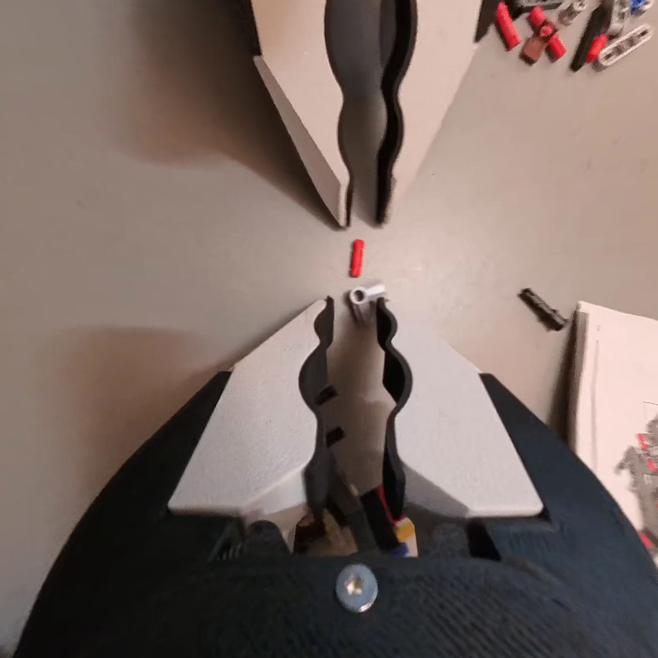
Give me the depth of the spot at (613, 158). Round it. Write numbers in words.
seventeen centimetres
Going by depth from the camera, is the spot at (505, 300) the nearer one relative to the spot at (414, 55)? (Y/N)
N
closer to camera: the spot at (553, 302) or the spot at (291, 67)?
the spot at (291, 67)
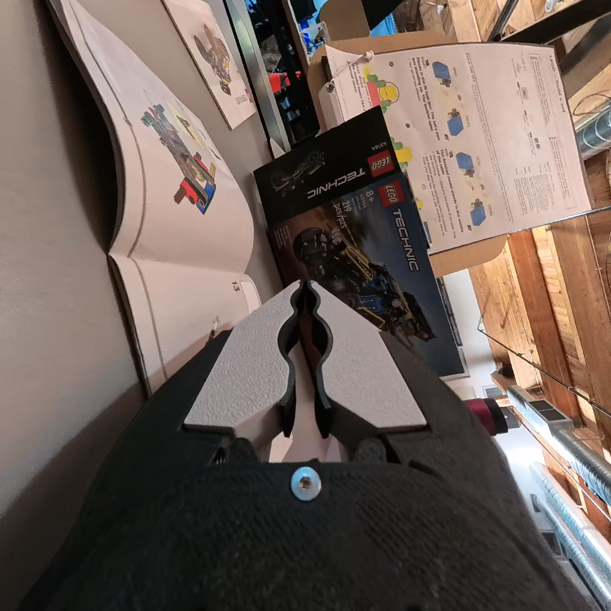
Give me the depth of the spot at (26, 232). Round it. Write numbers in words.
eight centimetres
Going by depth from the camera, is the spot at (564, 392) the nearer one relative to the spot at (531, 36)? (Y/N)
N
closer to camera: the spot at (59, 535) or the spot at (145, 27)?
the spot at (59, 535)
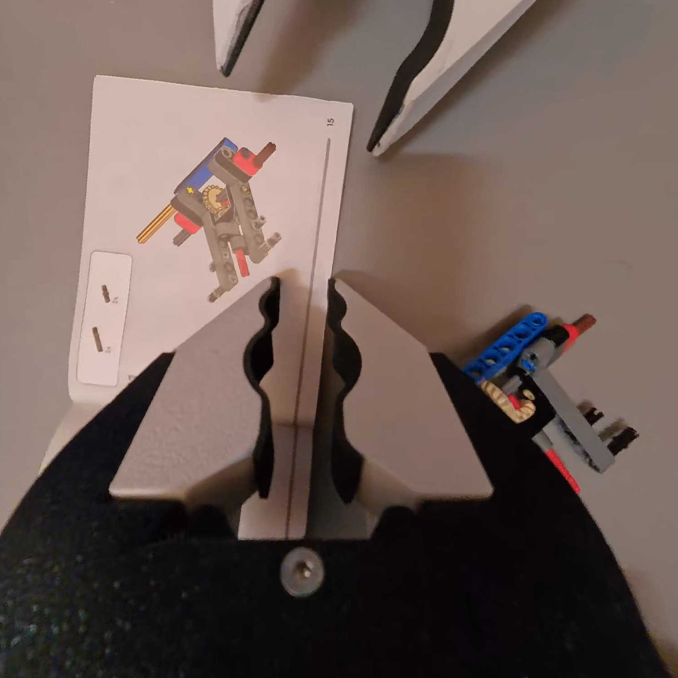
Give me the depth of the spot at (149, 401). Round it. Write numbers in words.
eight centimetres
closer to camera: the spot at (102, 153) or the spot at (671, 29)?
the spot at (102, 153)
